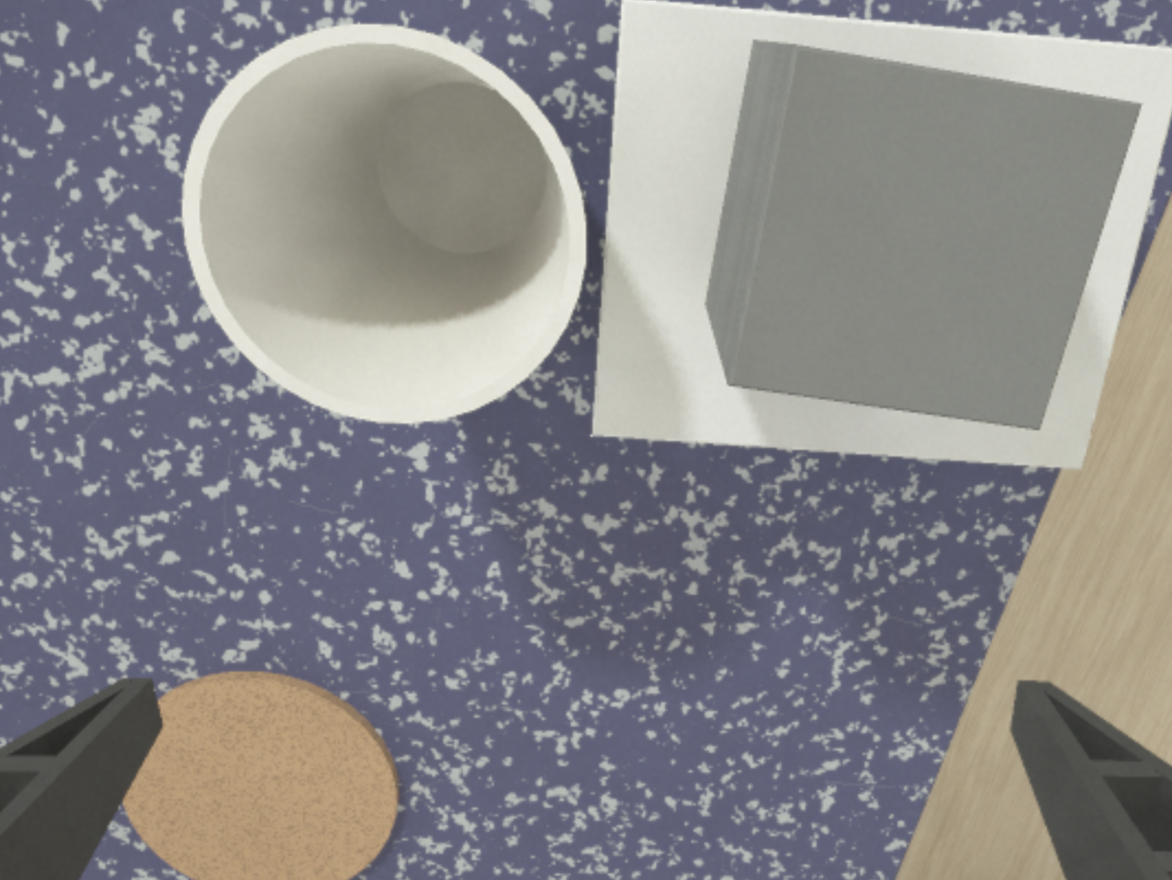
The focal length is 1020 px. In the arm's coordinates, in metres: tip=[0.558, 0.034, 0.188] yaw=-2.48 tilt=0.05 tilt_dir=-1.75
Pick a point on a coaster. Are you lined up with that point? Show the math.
Coaster: pixel (264, 786)
Where the gripper would land: (604, 360)
Error right in the image ≈ -0.117 m
Error up in the image ≈ -0.163 m
Image right, in the arm's axes = (cos(yaw), sin(yaw)) = (cos(-2.48), sin(-2.48)) = (-0.789, -0.614)
Image up, in the arm's axes = (-sin(yaw), cos(yaw)) = (0.614, -0.789)
Move = error right × image right + error up × image up = -0.117 × (-0.789, -0.614) + (-0.163) × (0.614, -0.789) = (-0.008, 0.200) m
New position = tip + move = (0.558, 0.034) + (-0.008, 0.200) = (0.550, 0.234) m
Length of the move = √((-0.008)² + 0.200²) = 0.200 m
Lined up (within 0.02 m)? 0.200 ≥ 0.02, so no
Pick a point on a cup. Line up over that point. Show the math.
Cup: pixel (385, 222)
Where the gripper would land: (604, 360)
Error right in the image ≈ -0.057 m
Error up in the image ≈ 0.024 m
Image right, in the arm's axes = (cos(yaw), sin(yaw)) = (cos(-2.48), sin(-2.48)) = (-0.789, -0.614)
Image up, in the arm's axes = (-sin(yaw), cos(yaw)) = (0.614, -0.789)
Move = error right × image right + error up × image up = -0.057 × (-0.789, -0.614) + 0.024 × (0.614, -0.789) = (0.060, 0.016) m
New position = tip + move = (0.558, 0.034) + (0.060, 0.016) = (0.618, 0.050) m
Length of the move = √(0.060² + 0.016²) = 0.062 m
Lined up before moving (within 0.02 m)? 0.062 ≥ 0.02, so no
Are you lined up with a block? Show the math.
Block: pixel (909, 233)
Where the gripper would land: (604, 360)
Error right in the image ≈ 0.052 m
Error up in the image ≈ 0.039 m
Image right, in the arm's axes = (cos(yaw), sin(yaw)) = (cos(-2.48), sin(-2.48)) = (-0.789, -0.614)
Image up, in the arm's axes = (-sin(yaw), cos(yaw)) = (0.614, -0.789)
Move = error right × image right + error up × image up = 0.052 × (-0.789, -0.614) + 0.039 × (0.614, -0.789) = (-0.017, -0.063) m
New position = tip + move = (0.558, 0.034) + (-0.017, -0.063) = (0.541, -0.029) m
Length of the move = √((-0.017)² + (-0.063)²) = 0.065 m
Lined up (within 0.02 m)? 0.065 ≥ 0.02, so no
